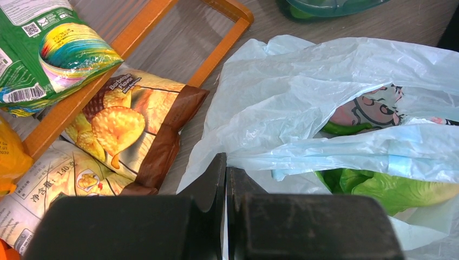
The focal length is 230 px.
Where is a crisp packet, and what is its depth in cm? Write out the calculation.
Pixel: (135, 130)
Edges: (108, 166), (156, 76)
Apparent span = √((156 − 108)² + (166 − 76)²) = 102 px
Real span ≈ 14.1 cm
Depth = focal length × real span ÷ apparent span = 230 × 14.1 ÷ 102 = 31.8 cm
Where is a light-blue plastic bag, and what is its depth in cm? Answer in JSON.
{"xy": [282, 92], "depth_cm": 15.7}
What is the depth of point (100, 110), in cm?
29.7
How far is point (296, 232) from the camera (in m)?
0.031
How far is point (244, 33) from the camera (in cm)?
42.8
